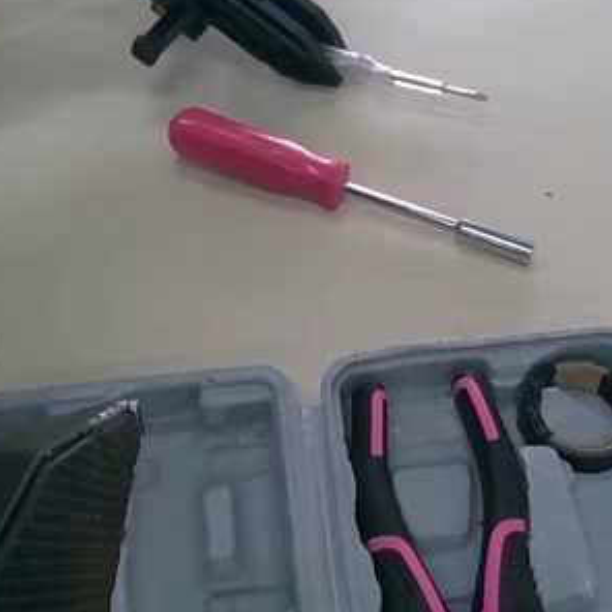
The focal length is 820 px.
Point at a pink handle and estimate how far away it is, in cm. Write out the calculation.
Location: (240, 151)
Opposite edges: (169, 125), (341, 190)
Span in pixels = sqrt((341 - 169)**2 + (190 - 125)**2) = 184 px
True span ~ 8.6 cm
Distance from the camera = focal length * true span / span in pixels = 820 * 8.6 / 184 = 38.3 cm
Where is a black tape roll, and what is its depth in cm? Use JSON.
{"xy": [575, 375], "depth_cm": 30.0}
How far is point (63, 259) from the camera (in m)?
0.35
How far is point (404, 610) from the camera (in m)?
0.24
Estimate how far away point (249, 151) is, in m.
0.36
